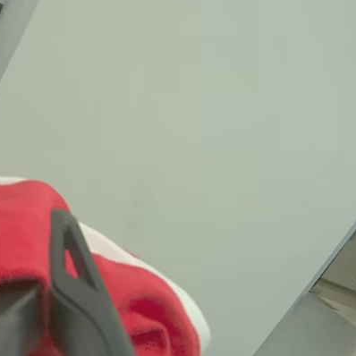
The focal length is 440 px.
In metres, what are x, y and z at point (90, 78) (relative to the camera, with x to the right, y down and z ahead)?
(-0.121, -0.143, 0.626)

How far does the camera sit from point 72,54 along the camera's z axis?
0.596 metres

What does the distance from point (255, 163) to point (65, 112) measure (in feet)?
1.298

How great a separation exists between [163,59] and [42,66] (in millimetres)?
188

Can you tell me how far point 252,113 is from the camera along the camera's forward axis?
82.7cm

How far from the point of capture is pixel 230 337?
1102 mm

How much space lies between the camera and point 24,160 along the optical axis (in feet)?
2.060

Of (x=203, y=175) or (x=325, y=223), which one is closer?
(x=203, y=175)

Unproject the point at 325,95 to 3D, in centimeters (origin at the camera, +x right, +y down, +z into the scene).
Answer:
(25.1, -14.7, 90.5)

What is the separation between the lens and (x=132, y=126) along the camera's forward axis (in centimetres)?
70.3

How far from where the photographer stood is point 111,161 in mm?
710

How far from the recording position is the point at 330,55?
86.6 centimetres

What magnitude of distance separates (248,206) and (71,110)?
0.433 m

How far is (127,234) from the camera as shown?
31.10 inches

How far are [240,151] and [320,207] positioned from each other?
0.957 feet

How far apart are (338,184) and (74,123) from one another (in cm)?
62.2

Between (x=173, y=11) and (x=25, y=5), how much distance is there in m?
0.217

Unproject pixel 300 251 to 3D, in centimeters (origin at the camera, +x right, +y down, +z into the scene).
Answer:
(25.5, 16.3, 109.1)

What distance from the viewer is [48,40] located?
0.568m

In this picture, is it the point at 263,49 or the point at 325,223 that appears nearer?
the point at 263,49
